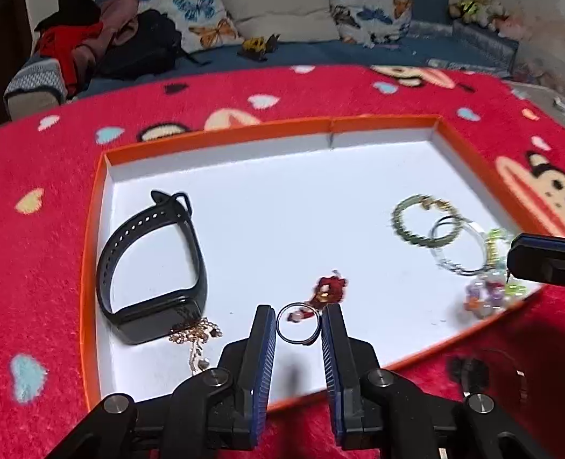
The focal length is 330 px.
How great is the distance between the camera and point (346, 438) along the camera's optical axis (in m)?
0.064

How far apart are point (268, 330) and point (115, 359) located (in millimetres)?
102

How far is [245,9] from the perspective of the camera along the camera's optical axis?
53.99 inches

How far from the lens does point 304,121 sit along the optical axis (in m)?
0.253

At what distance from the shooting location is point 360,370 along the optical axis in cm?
8.5

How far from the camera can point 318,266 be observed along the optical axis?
0.652ft

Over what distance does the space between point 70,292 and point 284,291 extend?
137 millimetres

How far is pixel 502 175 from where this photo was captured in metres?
0.285

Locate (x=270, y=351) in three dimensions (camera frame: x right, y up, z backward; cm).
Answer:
(-0.4, -4.0, -10.5)

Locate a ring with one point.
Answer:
[298, 330]

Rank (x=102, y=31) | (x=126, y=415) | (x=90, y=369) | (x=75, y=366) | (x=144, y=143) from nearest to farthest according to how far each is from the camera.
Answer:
1. (x=126, y=415)
2. (x=90, y=369)
3. (x=75, y=366)
4. (x=144, y=143)
5. (x=102, y=31)

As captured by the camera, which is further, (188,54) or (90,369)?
(188,54)

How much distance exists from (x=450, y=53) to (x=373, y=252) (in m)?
1.921

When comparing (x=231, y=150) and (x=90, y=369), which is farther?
(x=231, y=150)

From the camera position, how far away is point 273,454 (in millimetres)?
128

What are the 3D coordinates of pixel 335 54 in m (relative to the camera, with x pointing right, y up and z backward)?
(0.236, 0.811, -1.363)

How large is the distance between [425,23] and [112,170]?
227.8cm

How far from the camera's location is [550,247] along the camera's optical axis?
0.122m
